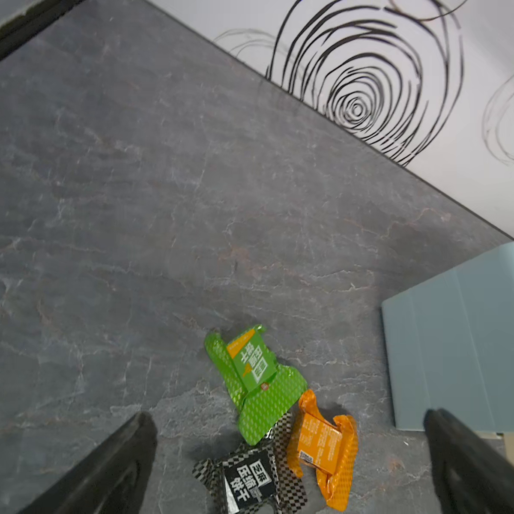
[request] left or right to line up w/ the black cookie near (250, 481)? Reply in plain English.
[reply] To center on the black cookie near (250, 481), the arm must translate left.
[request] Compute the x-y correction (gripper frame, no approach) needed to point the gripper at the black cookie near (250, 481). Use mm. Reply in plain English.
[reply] The in-plane displacement from the gripper axis to the black cookie near (250, 481) amounts to 29 millimetres to the left and 141 millimetres down.
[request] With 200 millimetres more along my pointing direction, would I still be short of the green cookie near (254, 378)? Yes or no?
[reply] No
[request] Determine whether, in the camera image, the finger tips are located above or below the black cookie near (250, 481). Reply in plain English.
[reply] In the camera image, the finger tips are above the black cookie near (250, 481).
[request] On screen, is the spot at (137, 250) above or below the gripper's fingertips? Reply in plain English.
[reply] The spot at (137, 250) appears above the gripper's fingertips in the camera image.
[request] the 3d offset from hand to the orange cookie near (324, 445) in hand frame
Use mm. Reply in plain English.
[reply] For the jaws to reach the orange cookie near (324, 445), they need to travel 29 millimetres to the right, 155 millimetres down and 90 millimetres forward.
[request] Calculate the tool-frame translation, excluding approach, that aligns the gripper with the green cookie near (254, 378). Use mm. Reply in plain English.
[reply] Aligning the claw with the green cookie near (254, 378) in the gripper's frame takes 29 millimetres to the left and 105 millimetres down.
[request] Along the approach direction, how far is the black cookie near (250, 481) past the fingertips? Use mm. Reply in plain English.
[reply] Only counting the approach direction, the black cookie near (250, 481) is forward of the fingertip plane by 56 millimetres.
